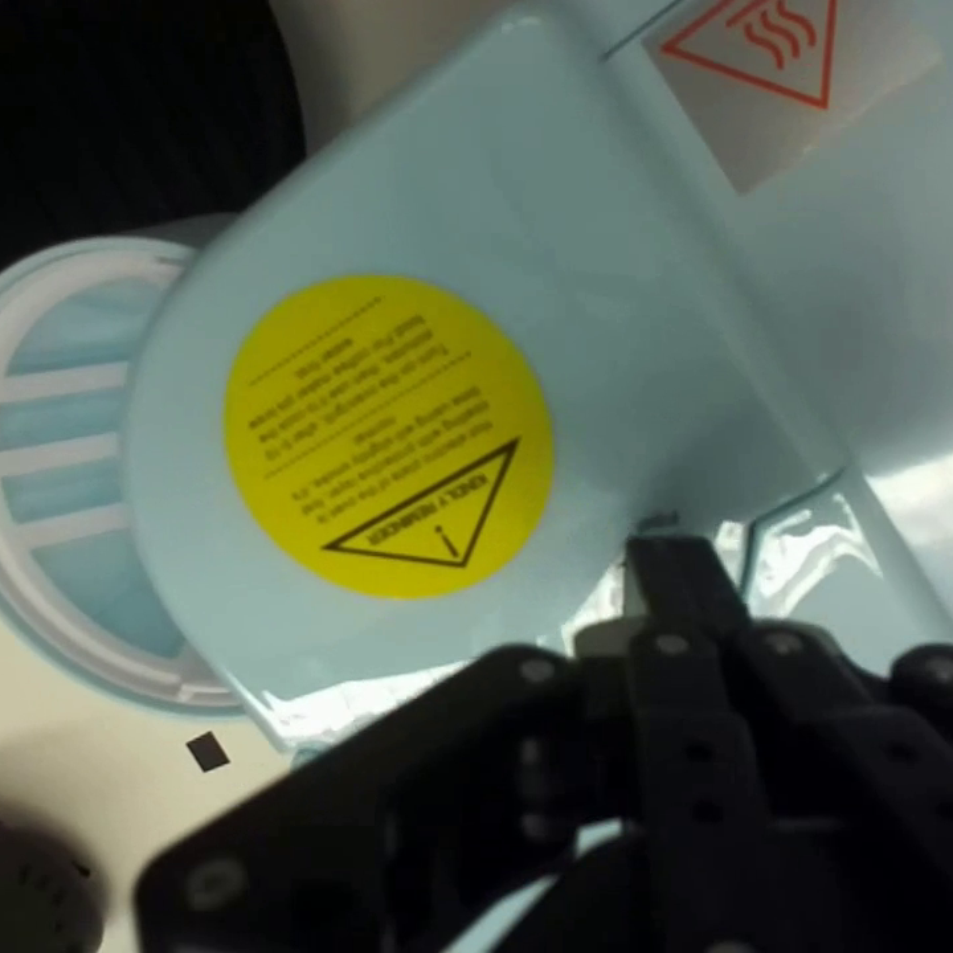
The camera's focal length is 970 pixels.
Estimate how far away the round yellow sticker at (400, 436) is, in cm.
19.0
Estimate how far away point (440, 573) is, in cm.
19.1
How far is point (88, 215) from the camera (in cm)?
39.8
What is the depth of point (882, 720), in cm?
10.3
